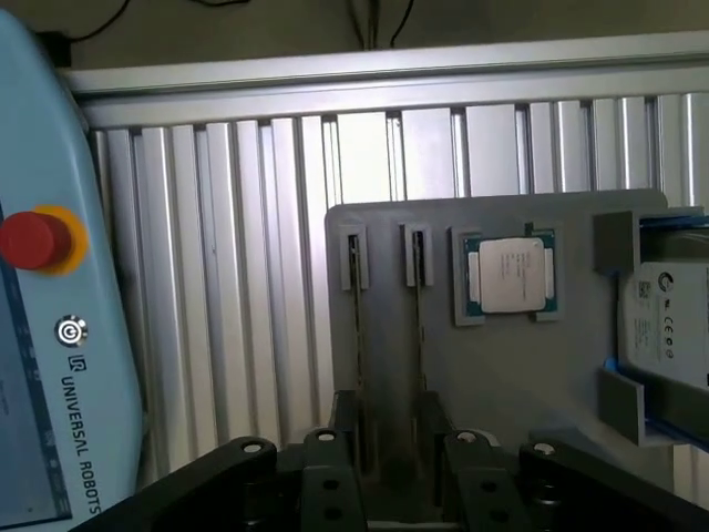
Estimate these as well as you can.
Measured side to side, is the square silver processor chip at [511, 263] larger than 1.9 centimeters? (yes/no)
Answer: Yes.
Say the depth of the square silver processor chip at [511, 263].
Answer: 24.9 centimeters or so.
